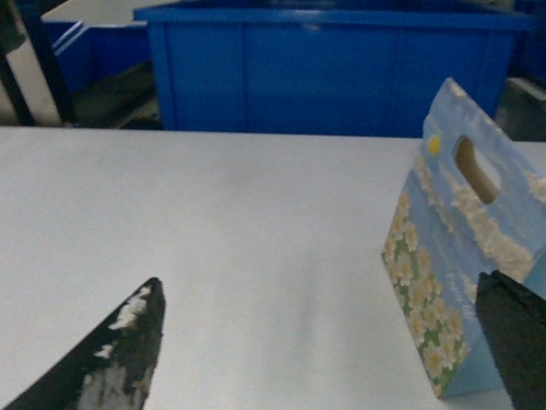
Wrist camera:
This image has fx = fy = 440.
Along the viewing direction, how far away is the spot at (168,113)? (in centimeters)
60.6
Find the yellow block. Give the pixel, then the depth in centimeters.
Not in the image.
From where this photo was taken, how far away is the bag at (471,247)? (in centimeters)
23.1
